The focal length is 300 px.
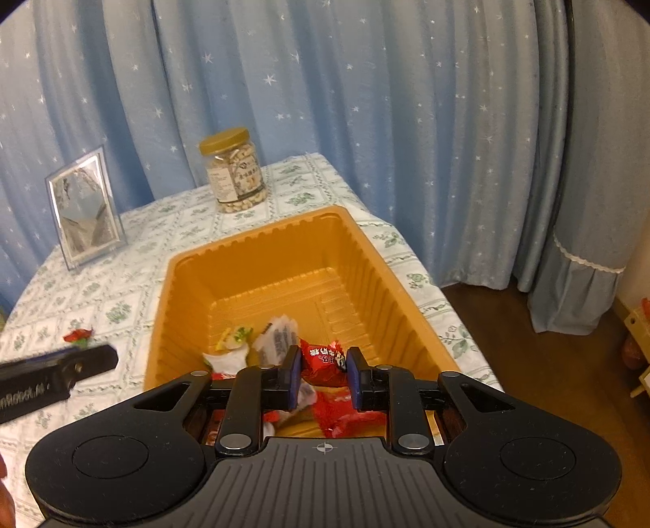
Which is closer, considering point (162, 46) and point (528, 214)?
point (162, 46)

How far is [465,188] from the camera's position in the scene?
1.010 metres

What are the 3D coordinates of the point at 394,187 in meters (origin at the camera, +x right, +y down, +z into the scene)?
(0.225, -0.300, 0.927)

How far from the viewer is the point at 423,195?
862mm

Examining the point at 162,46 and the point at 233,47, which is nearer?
the point at 162,46

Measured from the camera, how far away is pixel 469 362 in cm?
23.2

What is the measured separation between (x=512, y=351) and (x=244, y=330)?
1127 mm

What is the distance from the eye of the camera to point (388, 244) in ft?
1.238

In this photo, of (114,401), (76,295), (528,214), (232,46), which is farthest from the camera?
(528,214)

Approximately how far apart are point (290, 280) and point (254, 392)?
0.924ft

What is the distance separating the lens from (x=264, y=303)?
1.102 feet

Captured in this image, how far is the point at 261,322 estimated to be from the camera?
0.315m

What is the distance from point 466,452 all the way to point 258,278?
0.320 m

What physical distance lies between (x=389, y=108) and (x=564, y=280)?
876mm

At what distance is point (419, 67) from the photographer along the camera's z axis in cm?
61.0

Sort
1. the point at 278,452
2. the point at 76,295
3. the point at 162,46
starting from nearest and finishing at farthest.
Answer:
the point at 278,452, the point at 76,295, the point at 162,46

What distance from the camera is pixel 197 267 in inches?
12.92

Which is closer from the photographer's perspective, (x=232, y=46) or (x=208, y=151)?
(x=208, y=151)

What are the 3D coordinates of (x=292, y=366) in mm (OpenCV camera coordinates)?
(-11, 31, 106)

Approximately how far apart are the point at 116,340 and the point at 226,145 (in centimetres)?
35.1

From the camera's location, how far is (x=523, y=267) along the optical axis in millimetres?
1146

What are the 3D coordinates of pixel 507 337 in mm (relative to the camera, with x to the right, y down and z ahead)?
(754, 233, 1074)

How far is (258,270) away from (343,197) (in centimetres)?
21.3
